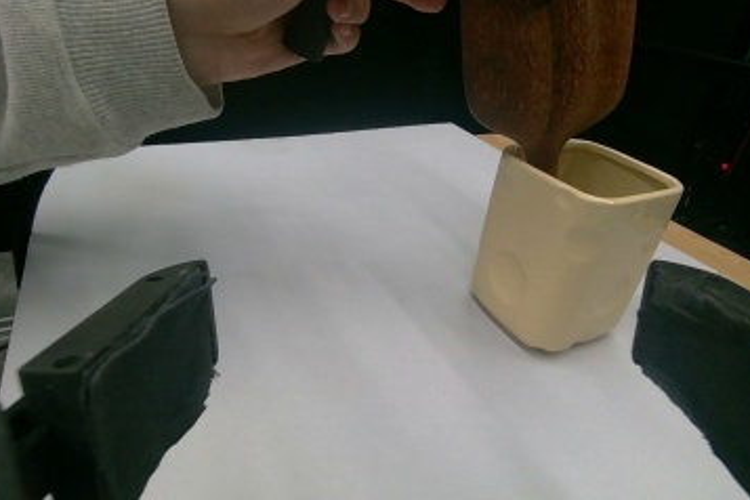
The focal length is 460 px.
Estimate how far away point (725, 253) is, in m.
0.448
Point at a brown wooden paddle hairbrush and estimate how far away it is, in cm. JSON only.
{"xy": [545, 43], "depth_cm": 22.2}
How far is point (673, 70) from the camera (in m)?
1.350
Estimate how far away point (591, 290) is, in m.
0.253
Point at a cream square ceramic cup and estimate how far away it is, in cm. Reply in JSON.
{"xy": [574, 230], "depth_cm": 23.2}
